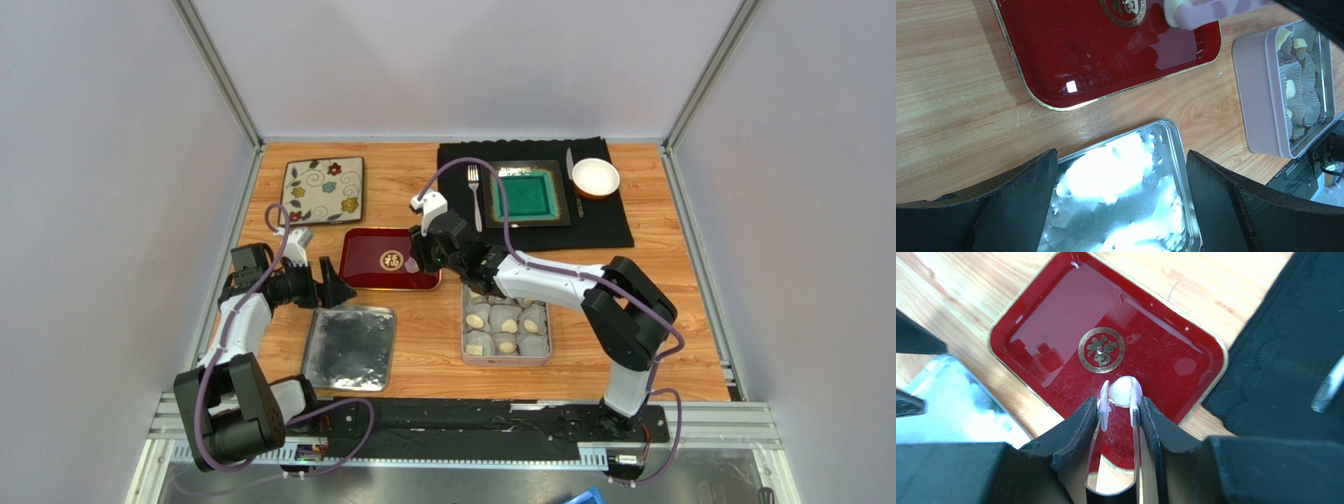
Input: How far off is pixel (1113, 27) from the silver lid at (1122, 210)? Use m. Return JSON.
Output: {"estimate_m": 0.182}
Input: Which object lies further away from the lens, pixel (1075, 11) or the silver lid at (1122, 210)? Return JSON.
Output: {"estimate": "silver lid at (1122, 210)"}
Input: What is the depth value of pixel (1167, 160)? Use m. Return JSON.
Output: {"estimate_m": 0.262}
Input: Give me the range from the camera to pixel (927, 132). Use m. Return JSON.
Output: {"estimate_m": 0.150}
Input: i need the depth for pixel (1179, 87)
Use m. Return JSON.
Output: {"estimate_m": 0.271}
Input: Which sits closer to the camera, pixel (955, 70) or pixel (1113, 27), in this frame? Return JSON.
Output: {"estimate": "pixel (955, 70)"}
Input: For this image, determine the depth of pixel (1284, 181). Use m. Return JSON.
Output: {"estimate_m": 0.423}
